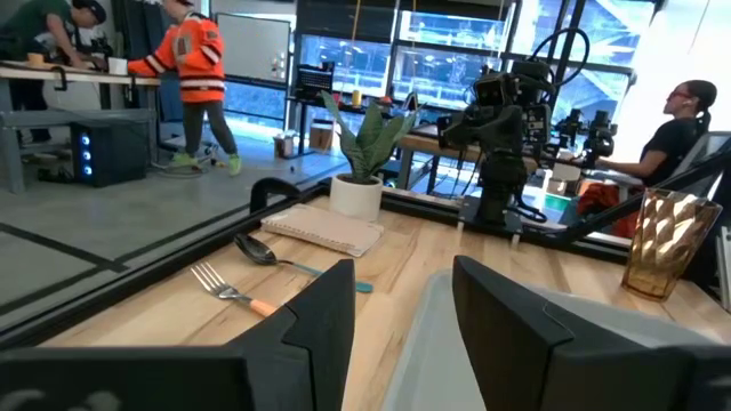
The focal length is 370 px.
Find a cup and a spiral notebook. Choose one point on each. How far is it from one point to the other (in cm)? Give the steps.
Cup: pixel (676, 218), depth ≈ 53.1 cm
Spiral notebook: pixel (318, 226), depth ≈ 60.4 cm
Gap in the image plane ≈ 53.0 cm
Depth gap = 60.4 - 53.1 = 7.3 cm
Straight-line distance = √(gap in the image plane² + depth gap²) = √(53.0² + 7.3²) = 53.5 cm
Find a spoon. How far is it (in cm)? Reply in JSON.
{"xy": [252, 247], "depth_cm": 49.5}
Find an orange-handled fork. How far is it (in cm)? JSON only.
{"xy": [217, 285], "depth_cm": 41.1}
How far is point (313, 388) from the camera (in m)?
0.060
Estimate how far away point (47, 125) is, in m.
2.628
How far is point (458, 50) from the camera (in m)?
4.584
